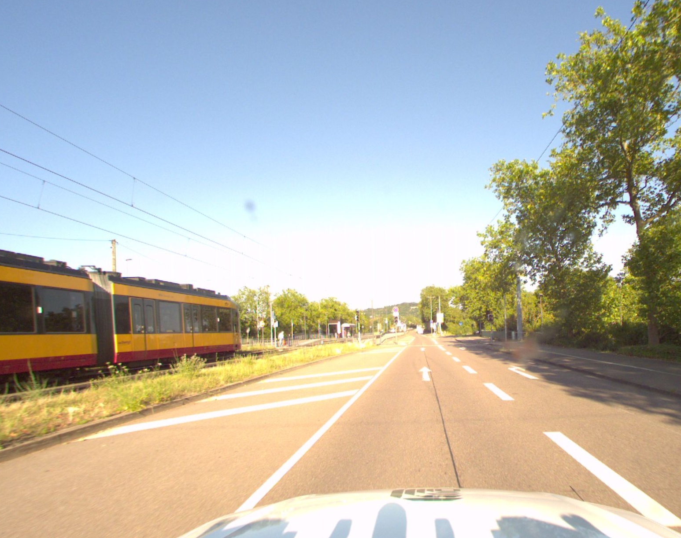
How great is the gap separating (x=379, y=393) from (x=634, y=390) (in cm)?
606

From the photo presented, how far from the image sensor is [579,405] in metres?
7.25

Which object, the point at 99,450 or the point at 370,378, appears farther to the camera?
the point at 370,378

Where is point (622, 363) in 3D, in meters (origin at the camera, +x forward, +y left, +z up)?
(13.25, -9.92, -3.20)

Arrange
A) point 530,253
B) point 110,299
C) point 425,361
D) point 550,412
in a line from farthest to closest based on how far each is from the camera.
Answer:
point 530,253 → point 425,361 → point 110,299 → point 550,412

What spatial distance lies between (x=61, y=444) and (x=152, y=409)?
2.07 metres

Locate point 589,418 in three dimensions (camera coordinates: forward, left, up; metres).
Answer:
(6.22, -4.11, -2.40)

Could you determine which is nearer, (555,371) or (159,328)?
(555,371)

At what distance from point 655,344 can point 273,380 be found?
1504 centimetres

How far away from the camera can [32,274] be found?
14010 millimetres

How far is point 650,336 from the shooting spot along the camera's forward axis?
1605cm

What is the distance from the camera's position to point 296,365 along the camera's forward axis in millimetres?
17086

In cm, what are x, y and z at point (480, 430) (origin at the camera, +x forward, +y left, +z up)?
(589, -209, -237)

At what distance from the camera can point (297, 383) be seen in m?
12.6

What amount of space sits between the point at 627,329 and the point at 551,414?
15.6 metres

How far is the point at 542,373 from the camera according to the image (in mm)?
13066

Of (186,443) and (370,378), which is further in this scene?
(370,378)

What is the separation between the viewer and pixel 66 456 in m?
5.82

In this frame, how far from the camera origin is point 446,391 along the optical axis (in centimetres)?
1005

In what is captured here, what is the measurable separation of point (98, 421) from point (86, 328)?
9.49m

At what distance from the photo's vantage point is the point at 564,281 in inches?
1040

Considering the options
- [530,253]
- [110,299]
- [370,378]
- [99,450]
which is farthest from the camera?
[530,253]

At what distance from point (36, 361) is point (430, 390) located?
1117cm
